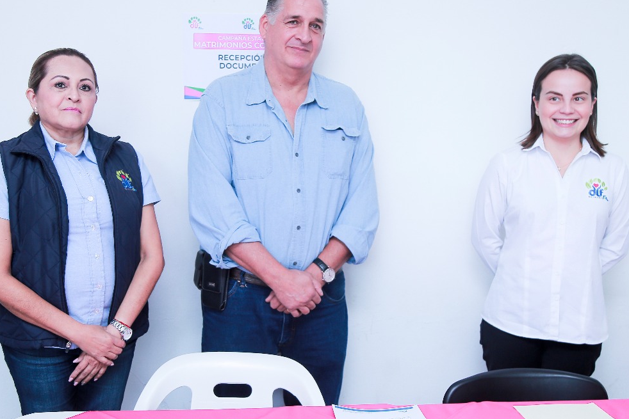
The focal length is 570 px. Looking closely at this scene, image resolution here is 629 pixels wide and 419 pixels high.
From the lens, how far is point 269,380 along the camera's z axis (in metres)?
1.64

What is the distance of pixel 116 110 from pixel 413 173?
137 centimetres

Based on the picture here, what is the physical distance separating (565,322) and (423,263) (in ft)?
2.26

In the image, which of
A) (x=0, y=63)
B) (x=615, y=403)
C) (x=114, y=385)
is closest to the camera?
(x=615, y=403)

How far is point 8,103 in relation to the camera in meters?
2.41

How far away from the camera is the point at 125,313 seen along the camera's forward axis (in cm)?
189

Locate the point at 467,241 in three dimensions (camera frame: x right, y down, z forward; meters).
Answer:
(0.73, 0.15, 2.71)

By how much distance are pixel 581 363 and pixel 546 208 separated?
0.62 meters

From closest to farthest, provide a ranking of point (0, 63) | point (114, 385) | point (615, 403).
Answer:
point (615, 403)
point (114, 385)
point (0, 63)

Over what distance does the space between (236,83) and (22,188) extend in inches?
33.5

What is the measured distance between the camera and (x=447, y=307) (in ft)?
8.97

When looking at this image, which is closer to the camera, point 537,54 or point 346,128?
point 346,128

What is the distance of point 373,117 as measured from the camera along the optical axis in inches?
102

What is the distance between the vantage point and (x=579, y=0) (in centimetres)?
264

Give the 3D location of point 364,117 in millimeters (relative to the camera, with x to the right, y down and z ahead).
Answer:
(205, -377, 2307)

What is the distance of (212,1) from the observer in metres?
2.45

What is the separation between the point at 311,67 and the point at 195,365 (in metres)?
1.19

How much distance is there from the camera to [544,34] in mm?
2637

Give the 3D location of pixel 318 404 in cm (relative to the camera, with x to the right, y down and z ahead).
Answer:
(1, 54, 158)

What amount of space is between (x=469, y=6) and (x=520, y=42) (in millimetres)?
294

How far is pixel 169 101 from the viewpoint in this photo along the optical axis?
2.47 m

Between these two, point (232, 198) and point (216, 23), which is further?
point (216, 23)
